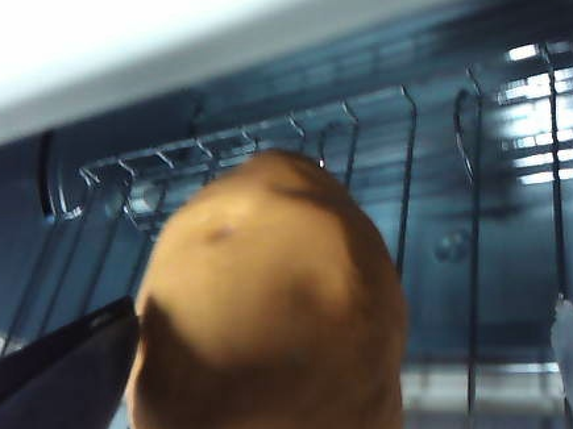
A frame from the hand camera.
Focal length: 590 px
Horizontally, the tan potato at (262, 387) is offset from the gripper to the left.
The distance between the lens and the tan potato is eleven centimetres.
